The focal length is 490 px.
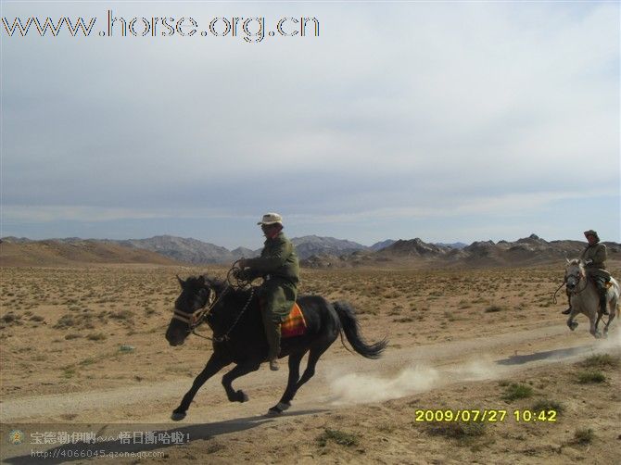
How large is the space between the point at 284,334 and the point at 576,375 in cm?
559

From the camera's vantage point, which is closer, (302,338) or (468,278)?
(302,338)

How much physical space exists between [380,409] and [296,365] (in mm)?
1443

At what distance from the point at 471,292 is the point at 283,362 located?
84.1 ft

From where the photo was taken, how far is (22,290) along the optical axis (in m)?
41.6

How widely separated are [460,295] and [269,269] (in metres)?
27.6

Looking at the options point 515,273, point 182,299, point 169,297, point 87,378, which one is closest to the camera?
point 182,299

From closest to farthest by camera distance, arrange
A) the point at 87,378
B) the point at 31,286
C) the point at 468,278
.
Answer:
the point at 87,378 < the point at 31,286 < the point at 468,278

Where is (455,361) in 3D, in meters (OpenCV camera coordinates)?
(3.44, 3.07, 11.73)

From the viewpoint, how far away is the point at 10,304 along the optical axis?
100 ft

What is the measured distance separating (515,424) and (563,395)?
1.69 meters

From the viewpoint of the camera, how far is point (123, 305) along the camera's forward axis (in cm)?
3025

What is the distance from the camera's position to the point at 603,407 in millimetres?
7402

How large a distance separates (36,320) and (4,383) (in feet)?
42.6

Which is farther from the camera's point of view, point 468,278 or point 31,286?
point 468,278

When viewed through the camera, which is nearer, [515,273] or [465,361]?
[465,361]

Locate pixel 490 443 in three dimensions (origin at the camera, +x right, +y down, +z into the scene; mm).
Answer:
(2261, 2644, 6207)

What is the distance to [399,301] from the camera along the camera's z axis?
3053cm

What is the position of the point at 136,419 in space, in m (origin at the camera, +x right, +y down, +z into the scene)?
(-2.82, 3.03, 8.04)

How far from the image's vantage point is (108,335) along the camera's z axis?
19.4 meters

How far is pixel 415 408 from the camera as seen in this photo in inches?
296

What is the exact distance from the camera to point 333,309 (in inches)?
319

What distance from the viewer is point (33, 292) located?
130 ft
